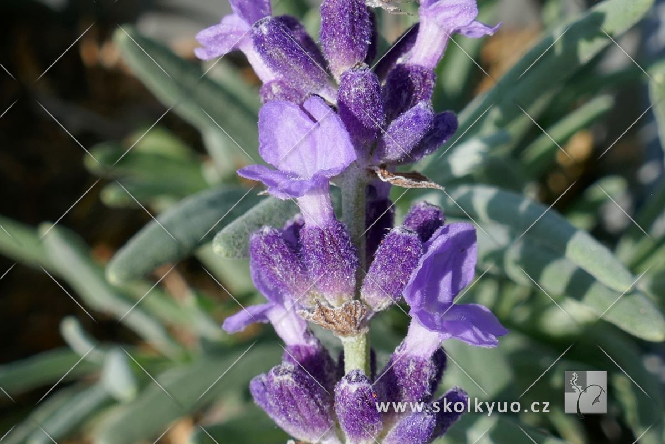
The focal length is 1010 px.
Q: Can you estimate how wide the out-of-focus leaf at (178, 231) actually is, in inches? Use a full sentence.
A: The width across the out-of-focus leaf at (178, 231) works out to 0.2 in.
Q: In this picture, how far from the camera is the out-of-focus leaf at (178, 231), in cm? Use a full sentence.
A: From the lens, the out-of-focus leaf at (178, 231) is about 9.3 cm away.
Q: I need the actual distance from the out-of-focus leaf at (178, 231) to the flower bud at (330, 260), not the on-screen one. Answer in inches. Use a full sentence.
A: The Euclidean distance from the out-of-focus leaf at (178, 231) to the flower bud at (330, 260) measures 0.9 in.
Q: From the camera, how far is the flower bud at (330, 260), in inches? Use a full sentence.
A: From the lens, the flower bud at (330, 260) is about 3.0 in away.
